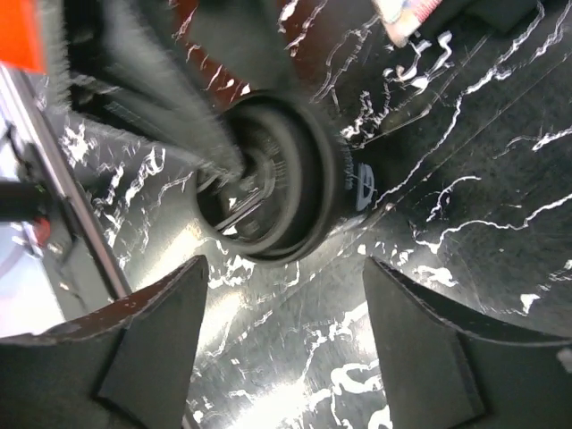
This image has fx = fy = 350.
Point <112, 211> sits 0.426 meters from the camera.
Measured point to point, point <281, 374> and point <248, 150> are 0.209 meters apart.
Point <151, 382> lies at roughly 0.086 meters from the camera.
